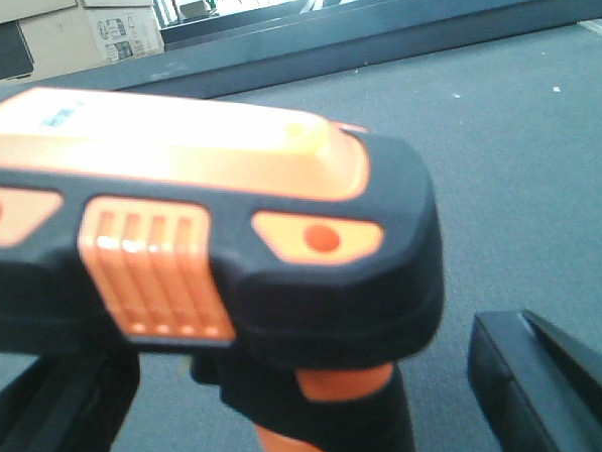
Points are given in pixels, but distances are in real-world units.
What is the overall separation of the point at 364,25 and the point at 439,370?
0.522m

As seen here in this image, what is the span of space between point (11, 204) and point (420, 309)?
0.062 meters

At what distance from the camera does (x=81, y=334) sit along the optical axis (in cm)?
7.6

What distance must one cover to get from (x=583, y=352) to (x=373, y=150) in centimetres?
5.0

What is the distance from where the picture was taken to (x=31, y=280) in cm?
7.1

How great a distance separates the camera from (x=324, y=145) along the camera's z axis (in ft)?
0.257

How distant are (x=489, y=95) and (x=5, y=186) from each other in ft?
1.654

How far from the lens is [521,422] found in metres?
0.085

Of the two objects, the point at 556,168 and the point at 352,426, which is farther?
the point at 556,168

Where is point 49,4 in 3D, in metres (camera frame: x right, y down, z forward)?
(-0.363, -0.321, 0.718)

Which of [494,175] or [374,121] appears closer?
[494,175]

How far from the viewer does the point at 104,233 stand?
6.9cm

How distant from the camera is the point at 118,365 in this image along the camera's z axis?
10.0 centimetres

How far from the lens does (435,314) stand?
0.077 meters

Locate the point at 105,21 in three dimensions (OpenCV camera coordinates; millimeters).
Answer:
(-338, -353, 859)

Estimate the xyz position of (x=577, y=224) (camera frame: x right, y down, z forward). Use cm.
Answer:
(16.8, -0.1, 30.8)

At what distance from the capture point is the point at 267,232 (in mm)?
71

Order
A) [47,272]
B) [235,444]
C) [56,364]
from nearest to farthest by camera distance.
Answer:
[47,272], [56,364], [235,444]

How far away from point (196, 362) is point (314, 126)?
0.193ft

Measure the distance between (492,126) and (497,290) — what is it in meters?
0.218

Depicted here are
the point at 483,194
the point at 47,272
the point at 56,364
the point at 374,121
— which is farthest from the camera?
the point at 374,121

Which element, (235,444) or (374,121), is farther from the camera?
(374,121)

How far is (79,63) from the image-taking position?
76.8cm
